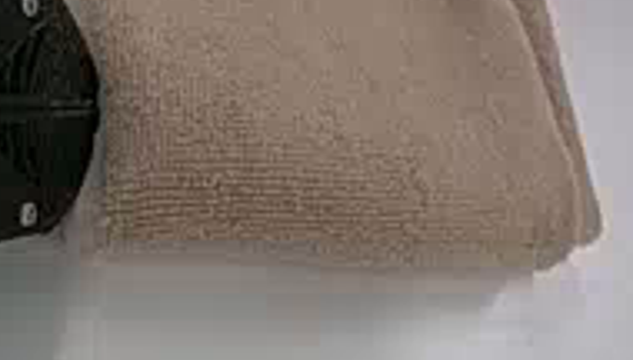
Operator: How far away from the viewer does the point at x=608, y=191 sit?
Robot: Roughly 0.319 meters
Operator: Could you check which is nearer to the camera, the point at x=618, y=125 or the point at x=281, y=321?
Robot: The point at x=281, y=321
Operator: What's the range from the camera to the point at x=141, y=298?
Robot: Roughly 0.195 meters
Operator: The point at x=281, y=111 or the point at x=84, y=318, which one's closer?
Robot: The point at x=84, y=318
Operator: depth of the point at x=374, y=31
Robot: Roughly 0.253 meters
